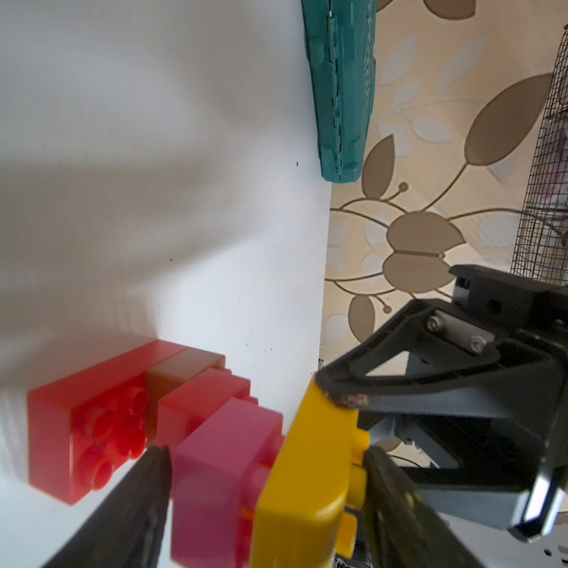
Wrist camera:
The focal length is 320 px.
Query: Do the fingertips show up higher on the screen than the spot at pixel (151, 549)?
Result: Yes
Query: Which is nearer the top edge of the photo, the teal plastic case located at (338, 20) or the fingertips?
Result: The teal plastic case located at (338, 20)
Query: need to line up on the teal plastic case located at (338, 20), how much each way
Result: Right 6.8 centimetres, up 16.0 centimetres
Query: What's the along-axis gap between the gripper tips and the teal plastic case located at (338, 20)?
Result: 30.7 centimetres
